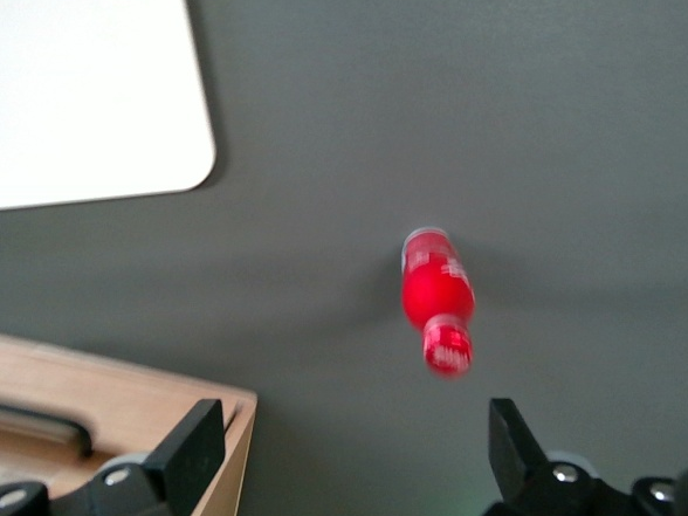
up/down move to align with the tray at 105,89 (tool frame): Up: 16 cm
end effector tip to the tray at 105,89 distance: 37 cm
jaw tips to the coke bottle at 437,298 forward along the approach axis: 13 cm
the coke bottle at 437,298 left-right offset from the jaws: Right: 4 cm
